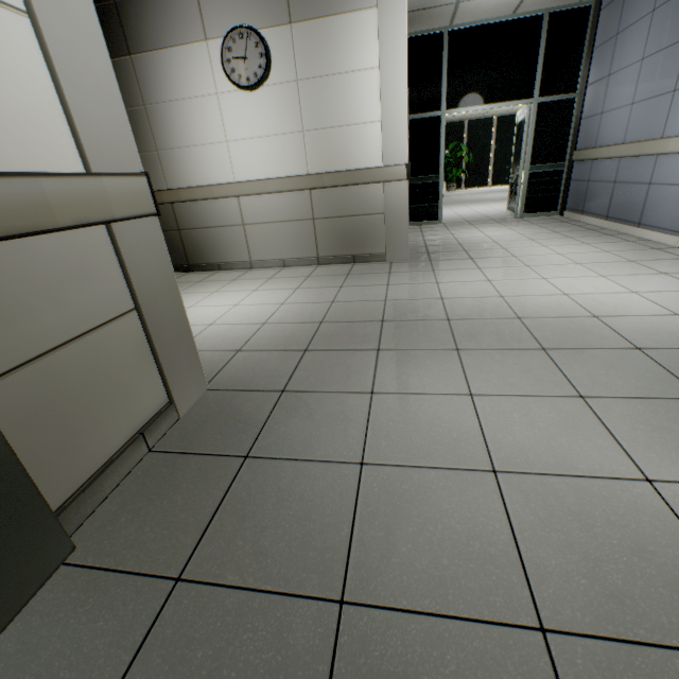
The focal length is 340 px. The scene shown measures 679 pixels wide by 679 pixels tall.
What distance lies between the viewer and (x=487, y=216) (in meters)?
7.63

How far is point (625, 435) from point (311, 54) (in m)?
4.49

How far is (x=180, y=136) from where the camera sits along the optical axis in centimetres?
433

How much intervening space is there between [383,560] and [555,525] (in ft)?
1.81

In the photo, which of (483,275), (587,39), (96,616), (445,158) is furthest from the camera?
(445,158)

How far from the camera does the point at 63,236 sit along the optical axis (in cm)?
119

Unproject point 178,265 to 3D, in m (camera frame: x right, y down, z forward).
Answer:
(-2.42, -1.11, 5.12)

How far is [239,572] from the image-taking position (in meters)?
1.02

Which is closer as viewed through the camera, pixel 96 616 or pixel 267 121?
pixel 96 616

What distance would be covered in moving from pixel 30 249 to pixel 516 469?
1835 millimetres

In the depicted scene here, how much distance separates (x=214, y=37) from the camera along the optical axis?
3.82m

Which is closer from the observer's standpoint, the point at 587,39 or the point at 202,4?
the point at 202,4

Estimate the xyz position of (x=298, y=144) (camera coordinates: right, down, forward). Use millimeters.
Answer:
(-499, -2377, 4145)

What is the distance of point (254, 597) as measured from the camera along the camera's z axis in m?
0.96

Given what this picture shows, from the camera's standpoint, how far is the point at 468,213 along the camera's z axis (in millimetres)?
8477

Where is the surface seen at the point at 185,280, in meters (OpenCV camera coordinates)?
(-2.11, -0.81, 4.65)

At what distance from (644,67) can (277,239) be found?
528cm

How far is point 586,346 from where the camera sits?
2.05 meters

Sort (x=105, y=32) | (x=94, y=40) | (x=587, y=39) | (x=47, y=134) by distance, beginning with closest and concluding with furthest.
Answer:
(x=47, y=134) < (x=94, y=40) < (x=105, y=32) < (x=587, y=39)

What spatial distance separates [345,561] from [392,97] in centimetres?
437

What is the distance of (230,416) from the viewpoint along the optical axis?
5.71ft

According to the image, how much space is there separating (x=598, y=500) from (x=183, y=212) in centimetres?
528
